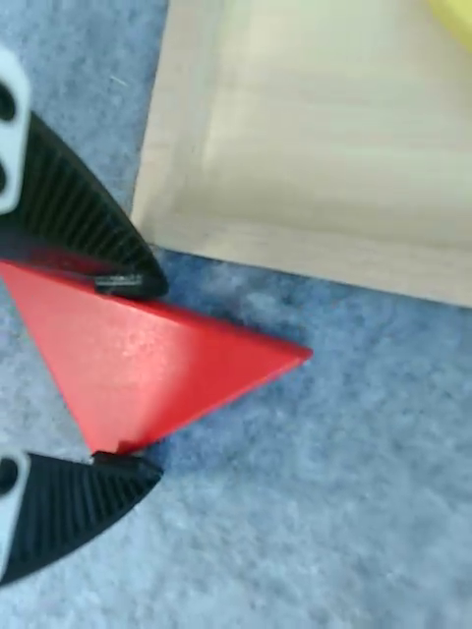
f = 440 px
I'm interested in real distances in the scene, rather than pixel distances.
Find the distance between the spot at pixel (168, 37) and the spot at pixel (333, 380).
~9.6 cm
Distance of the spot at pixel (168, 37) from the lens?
~11.4 cm
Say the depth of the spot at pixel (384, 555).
~9.4 cm
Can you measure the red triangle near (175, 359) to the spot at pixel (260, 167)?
~5.1 cm
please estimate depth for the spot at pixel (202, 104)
~11.4 cm
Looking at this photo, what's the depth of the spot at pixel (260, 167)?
~10.8 cm
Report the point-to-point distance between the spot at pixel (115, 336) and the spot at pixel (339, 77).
~8.1 cm
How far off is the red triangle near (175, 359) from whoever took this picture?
~10.8 cm
